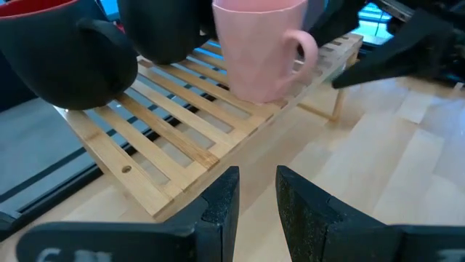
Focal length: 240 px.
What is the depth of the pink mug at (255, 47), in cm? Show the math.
Real span ≈ 8.6 cm
Edge pixels: (223, 54), (313, 37)
Span in pixels = sqrt((313 - 223)^2 + (54 - 37)^2) = 92 px
Depth = focal length * real span / span in pixels = 240 * 8.6 / 92 = 22.4 cm
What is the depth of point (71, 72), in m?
0.224
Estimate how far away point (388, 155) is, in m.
0.406
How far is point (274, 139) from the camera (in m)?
0.454
